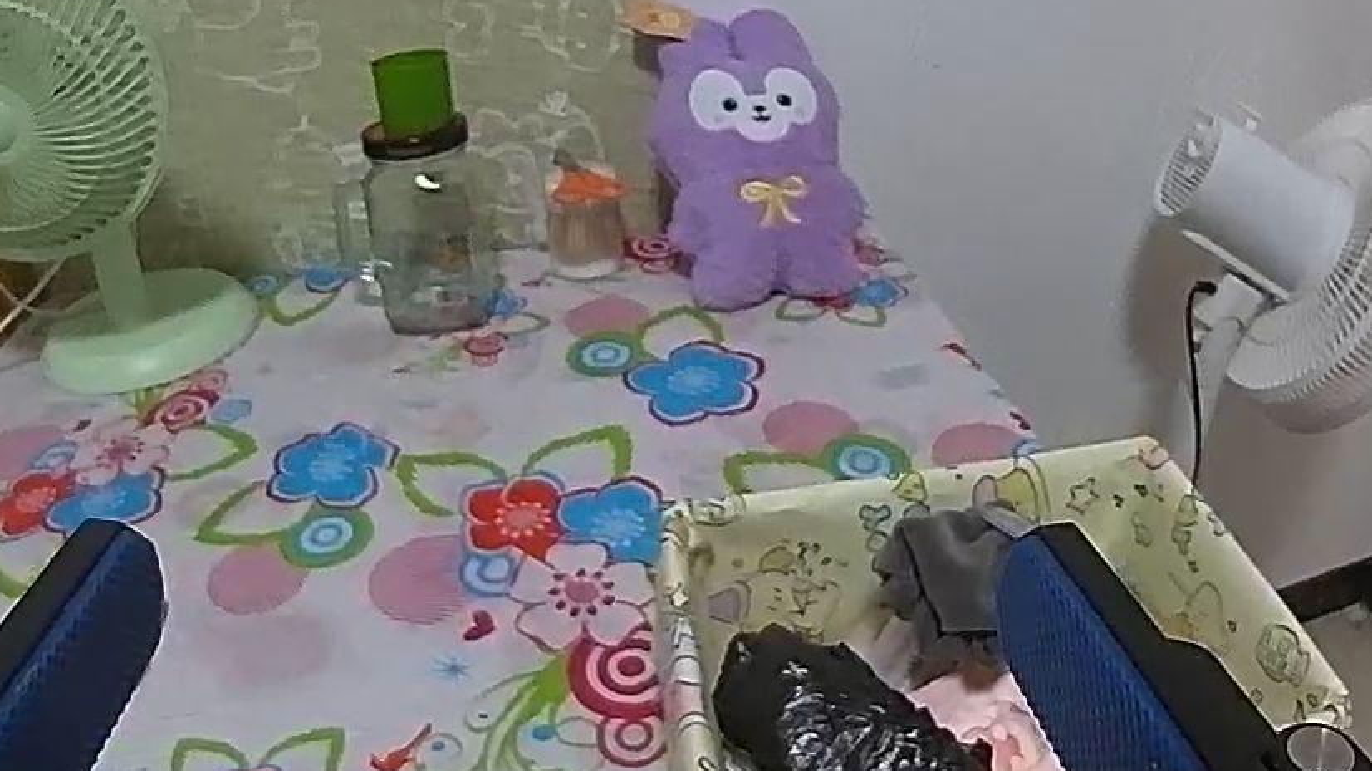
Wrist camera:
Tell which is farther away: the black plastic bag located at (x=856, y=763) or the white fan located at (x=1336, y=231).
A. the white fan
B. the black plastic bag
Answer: A.
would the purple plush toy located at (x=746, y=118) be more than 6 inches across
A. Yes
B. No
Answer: B.
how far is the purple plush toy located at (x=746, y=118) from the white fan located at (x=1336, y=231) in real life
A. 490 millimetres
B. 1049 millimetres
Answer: A.
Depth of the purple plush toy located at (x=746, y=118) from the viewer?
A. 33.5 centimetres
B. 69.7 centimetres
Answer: B.
